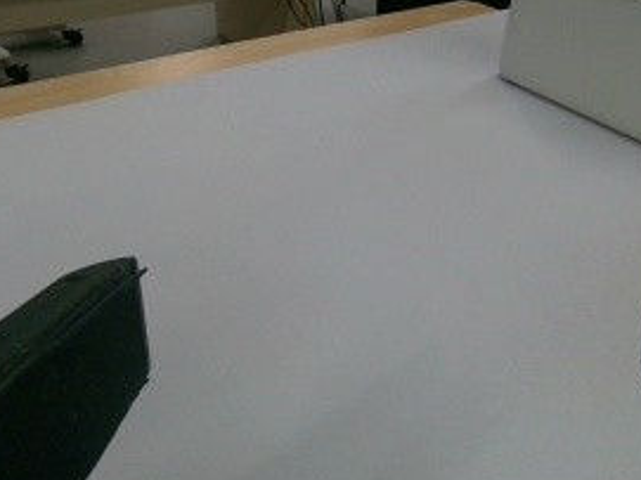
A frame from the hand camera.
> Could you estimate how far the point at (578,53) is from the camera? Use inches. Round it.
15in
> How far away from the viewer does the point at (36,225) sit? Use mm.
269mm
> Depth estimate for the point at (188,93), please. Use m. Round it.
0.39m
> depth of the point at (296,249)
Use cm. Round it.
26cm
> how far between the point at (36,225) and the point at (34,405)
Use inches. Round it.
9in
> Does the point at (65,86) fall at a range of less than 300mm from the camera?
no
